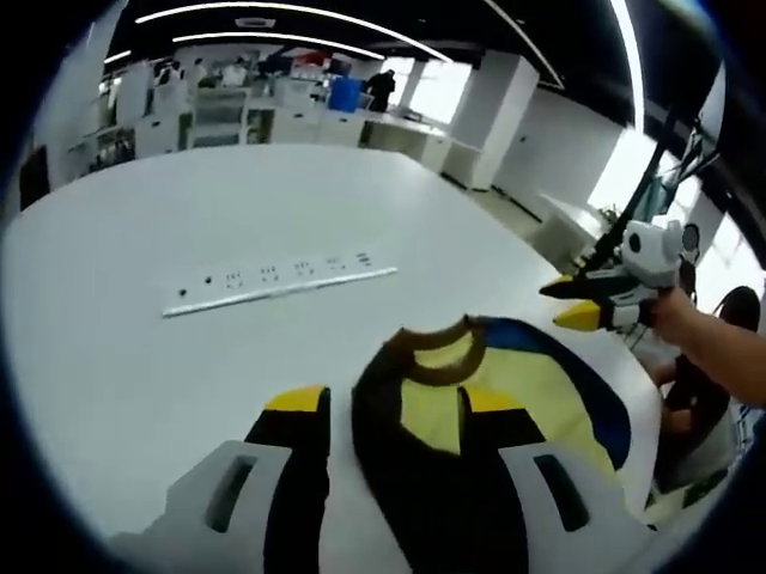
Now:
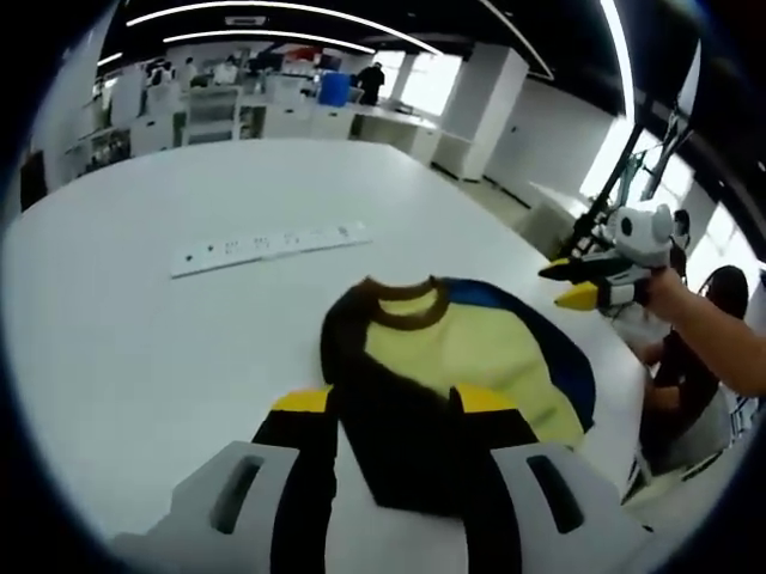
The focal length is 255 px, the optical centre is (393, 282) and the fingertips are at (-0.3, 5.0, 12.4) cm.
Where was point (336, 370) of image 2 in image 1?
[367, 433]
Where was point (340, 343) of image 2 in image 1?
[374, 413]
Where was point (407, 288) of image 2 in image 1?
[441, 333]
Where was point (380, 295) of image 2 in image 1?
[413, 346]
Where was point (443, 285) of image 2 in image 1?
[478, 326]
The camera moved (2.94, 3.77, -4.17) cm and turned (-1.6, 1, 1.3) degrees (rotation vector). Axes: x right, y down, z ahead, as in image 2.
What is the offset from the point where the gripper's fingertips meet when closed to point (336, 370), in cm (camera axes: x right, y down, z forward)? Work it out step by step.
Match in image 1: (367, 433)
Lens distortion: too large to triangulate
Depth by eye ≈ 19.9 cm
Right of the camera ≈ -4.7 cm
Down from the camera ≈ 7.2 cm
Offset = (right, down, depth) - fingertips = (-4.7, 7.2, 19.9) - (-0.3, 5.0, 12.4) = (-4.4, 2.2, 7.5) cm
Between the fingers? no
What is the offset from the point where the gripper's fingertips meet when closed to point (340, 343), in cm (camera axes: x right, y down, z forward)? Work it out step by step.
Match in image 1: (374, 413)
Lens distortion: too large to triangulate
Depth by eye ≈ 21.1 cm
Right of the camera ≈ -4.5 cm
Down from the camera ≈ 5.2 cm
Offset = (right, down, depth) - fingertips = (-4.5, 5.2, 21.1) - (-0.3, 5.0, 12.4) = (-4.2, 0.2, 8.7) cm
Between the fingers? no
